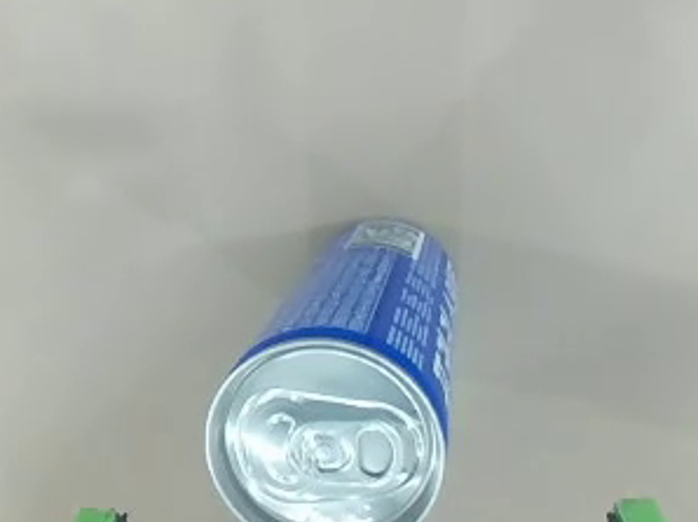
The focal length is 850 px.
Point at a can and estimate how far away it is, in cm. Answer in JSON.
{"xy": [331, 413], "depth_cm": 17.8}
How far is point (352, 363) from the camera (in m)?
0.175
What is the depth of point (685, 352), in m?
0.289
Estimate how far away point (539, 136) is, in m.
0.278
